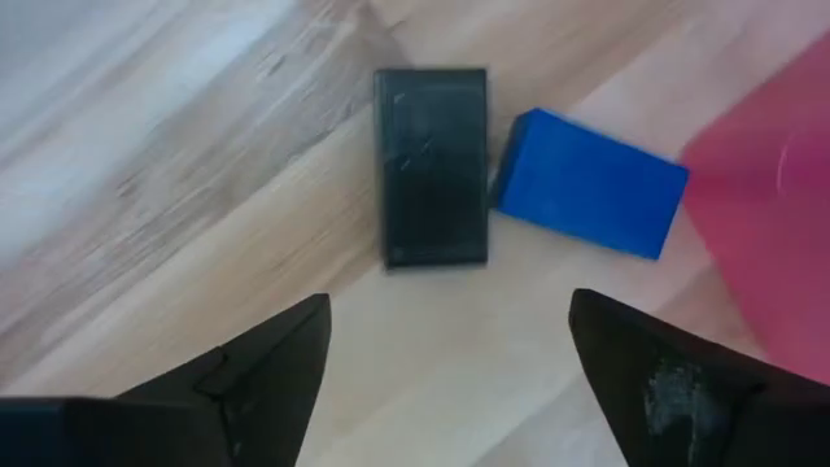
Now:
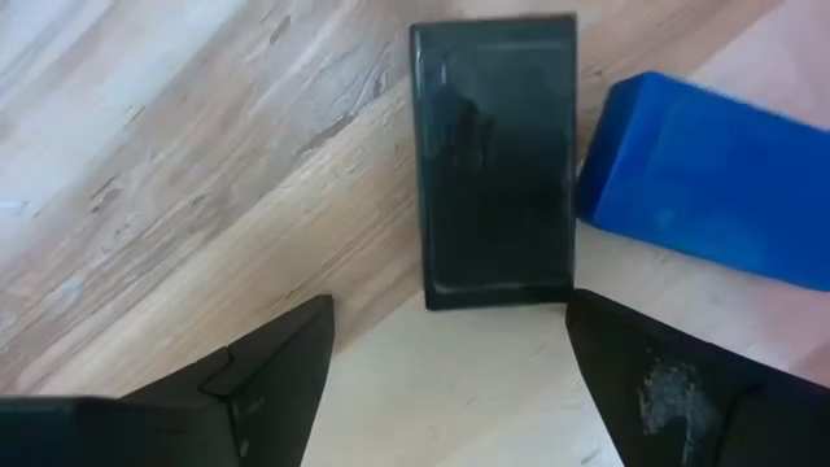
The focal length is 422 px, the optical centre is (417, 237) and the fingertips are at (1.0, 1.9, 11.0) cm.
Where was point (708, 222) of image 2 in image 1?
[579, 211]
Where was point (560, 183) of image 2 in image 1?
[479, 184]
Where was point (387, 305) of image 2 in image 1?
[354, 274]
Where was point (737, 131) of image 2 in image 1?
[596, 152]
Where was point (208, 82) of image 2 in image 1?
[218, 102]
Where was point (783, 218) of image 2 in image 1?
[628, 211]
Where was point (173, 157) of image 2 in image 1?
[186, 158]
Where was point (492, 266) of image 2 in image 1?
[433, 239]
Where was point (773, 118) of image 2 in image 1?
[621, 146]
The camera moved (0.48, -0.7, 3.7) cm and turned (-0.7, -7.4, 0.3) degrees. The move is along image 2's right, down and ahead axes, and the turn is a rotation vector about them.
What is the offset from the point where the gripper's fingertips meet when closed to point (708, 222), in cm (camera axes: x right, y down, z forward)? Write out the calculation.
Match in image 1: (579, 211)
Lens distortion: small
Corrected for the turn = (579, 211) rotated by (0.7, 7.4, -0.3) degrees = (645, 203)
Parallax in x = 645 - 708 = -63 px
Pixels from centre = 645 - 417 = 228 px
Depth = (focal length × move right - pixels from centre × move ahead) / parallax = (422 × 0.48 - 228 × 3.7) / (-63) = (202.56 - 843.6) / (-63) = -641.04 / (-63) = 10.2 cm
Right of the camera = (x - centre x) × depth / focal length = (708 - 417) × 10.2 / 422 = 7.0 cm
Down from the camera = (y - centre y) × depth / focal length = (222 - 237) × 10.2 / 422 = -0.4 cm
Offset = (right, down, depth) - fingertips = (7.0, -0.4, 10.2) - (1.0, 1.9, 11.0) = (6.0, -2.3, -0.8) cm
Between the fingers? no
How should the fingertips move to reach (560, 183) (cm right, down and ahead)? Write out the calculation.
Match in image 1: (479, 184)
Lens distortion: small
Corrected for the turn = (479, 184) rotated by (0.7, 7.4, -0.3) degrees = (536, 177)
Parallax in x = 536 - 560 = -24 px
Pixels from centre = 536 - 417 = 119 px
Depth = (focal length × move right - pixels from centre × move ahead) / parallax = (422 × 0.48 - 119 × 3.7) / (-24) = (202.56 - 440.3) / (-24) = -237.74 / (-24) = 9.9 cm
Right of the camera = (x - centre x) × depth / focal length = (560 - 417) × 9.9 / 422 = 3.4 cm
Down from the camera = (y - centre y) × depth / focal length = (183 - 237) × 9.9 / 422 = -1.3 cm
Offset = (right, down, depth) - fingertips = (3.4, -1.3, 9.9) - (1.0, 1.9, 11.0) = (2.4, -3.2, -1.1) cm
Between the fingers? no
